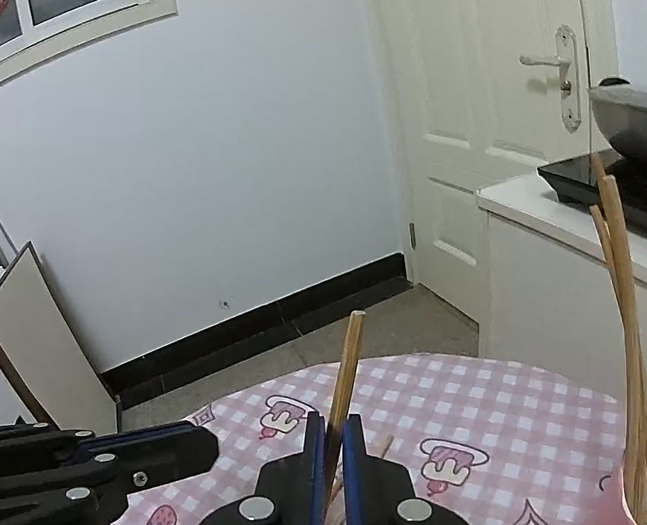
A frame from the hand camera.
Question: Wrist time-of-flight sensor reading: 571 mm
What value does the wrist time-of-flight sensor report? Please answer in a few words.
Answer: It reports 571 mm.

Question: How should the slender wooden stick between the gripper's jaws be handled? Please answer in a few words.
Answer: Grip it gently but firmly.

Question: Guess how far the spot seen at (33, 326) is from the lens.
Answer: 1000 millimeters

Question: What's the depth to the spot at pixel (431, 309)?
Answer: 1667 millimeters

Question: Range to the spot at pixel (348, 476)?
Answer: 86 millimeters

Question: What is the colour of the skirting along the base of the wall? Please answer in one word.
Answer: Black

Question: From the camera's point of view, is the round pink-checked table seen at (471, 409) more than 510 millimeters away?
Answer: No

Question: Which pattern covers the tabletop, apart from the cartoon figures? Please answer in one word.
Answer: Checked

